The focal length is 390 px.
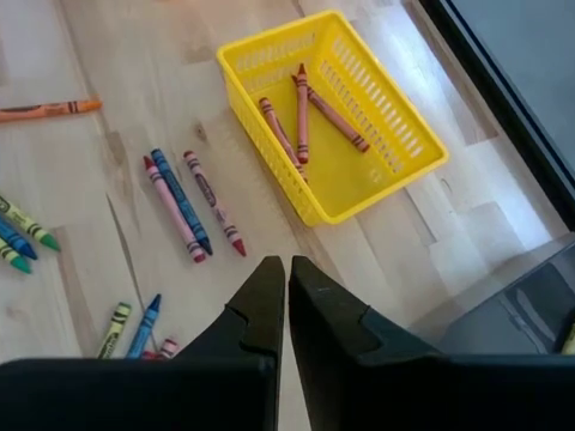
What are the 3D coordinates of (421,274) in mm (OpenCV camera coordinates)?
(104, 46, 315)

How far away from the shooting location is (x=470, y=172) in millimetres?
361

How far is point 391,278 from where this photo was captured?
308mm

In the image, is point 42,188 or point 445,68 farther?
point 445,68

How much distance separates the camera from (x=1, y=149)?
0.886ft

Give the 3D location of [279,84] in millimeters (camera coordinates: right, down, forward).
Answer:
(-7, -114, 339)

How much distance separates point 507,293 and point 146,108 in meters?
0.325

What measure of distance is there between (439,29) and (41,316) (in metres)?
0.447

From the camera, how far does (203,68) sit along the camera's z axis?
0.335m

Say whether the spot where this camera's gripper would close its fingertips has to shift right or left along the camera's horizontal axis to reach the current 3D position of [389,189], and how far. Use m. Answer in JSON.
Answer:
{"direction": "right", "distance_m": 0.066}

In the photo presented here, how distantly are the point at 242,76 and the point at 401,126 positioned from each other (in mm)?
130

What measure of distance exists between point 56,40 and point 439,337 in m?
0.389

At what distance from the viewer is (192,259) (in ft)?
0.907

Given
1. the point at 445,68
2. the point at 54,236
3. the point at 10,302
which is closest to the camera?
the point at 10,302

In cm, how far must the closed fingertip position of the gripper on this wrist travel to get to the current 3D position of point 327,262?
19.3

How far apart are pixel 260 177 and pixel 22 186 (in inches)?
6.92

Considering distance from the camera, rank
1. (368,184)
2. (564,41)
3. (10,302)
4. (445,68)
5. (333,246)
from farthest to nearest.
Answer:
1. (564,41)
2. (445,68)
3. (368,184)
4. (333,246)
5. (10,302)

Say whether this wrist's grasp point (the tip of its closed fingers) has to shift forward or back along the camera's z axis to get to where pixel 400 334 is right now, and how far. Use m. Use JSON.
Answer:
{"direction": "back", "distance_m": 0.042}

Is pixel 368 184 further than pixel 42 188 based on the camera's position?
Yes

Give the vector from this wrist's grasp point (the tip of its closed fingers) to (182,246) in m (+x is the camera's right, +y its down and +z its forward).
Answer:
(-0.077, 0.004, 0.168)

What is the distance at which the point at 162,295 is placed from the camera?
26.3 centimetres

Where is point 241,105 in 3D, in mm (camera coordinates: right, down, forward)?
(-35, -82, 288)

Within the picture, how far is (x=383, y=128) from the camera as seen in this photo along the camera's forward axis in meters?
0.320

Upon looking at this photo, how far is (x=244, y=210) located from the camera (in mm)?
299

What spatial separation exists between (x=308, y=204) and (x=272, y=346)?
0.208 m

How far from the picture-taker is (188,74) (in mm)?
329
